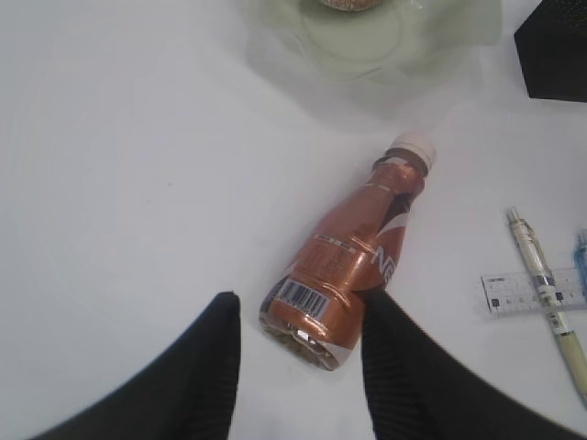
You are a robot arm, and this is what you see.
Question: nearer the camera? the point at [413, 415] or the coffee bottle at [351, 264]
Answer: point at [413, 415]

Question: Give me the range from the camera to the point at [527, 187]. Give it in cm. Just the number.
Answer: 35.7

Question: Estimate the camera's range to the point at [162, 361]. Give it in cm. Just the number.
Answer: 8.4

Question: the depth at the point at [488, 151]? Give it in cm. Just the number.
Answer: 36.5

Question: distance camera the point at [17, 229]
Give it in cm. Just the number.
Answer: 28.5

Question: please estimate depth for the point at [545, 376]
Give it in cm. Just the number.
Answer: 30.1

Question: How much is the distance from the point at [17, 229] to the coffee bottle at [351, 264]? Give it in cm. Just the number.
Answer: 20.8

